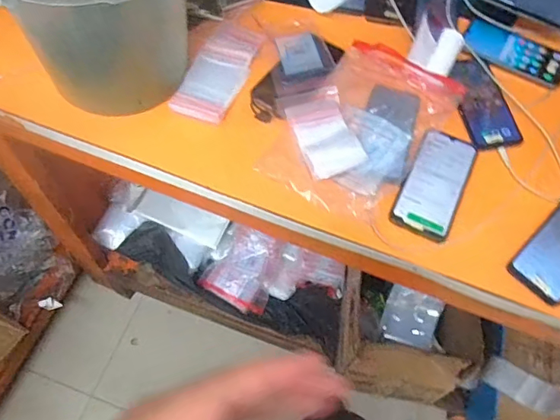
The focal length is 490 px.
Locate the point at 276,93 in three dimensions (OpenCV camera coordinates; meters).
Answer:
(-0.005, -0.173, 0.724)

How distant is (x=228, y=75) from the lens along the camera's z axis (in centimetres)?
73.9

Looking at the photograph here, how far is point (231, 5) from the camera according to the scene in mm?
790

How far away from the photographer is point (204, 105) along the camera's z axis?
70.9 centimetres

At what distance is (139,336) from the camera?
4.354 ft

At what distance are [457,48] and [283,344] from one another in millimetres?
800

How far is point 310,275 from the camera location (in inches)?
50.00

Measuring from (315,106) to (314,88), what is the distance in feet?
0.109

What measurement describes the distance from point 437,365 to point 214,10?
78.5 cm

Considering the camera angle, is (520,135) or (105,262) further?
(105,262)

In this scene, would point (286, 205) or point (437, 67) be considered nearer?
point (286, 205)

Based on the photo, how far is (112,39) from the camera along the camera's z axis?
57.8cm

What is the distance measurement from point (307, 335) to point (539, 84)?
78.3 cm

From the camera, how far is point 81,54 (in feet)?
1.997

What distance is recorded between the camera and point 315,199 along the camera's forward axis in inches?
25.28

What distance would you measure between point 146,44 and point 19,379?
998 mm

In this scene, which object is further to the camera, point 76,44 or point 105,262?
point 105,262

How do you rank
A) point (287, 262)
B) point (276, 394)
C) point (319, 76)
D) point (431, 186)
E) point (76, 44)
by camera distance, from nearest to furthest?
point (276, 394)
point (76, 44)
point (431, 186)
point (319, 76)
point (287, 262)

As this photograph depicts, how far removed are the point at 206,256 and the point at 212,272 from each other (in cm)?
5.3

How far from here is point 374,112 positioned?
714mm

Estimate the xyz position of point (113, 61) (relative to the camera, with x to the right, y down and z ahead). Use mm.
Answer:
(-210, -188, 618)

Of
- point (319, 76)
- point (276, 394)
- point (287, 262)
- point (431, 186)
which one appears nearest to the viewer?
point (276, 394)

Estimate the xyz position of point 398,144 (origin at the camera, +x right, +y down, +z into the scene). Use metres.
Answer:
(0.169, -0.093, 0.698)
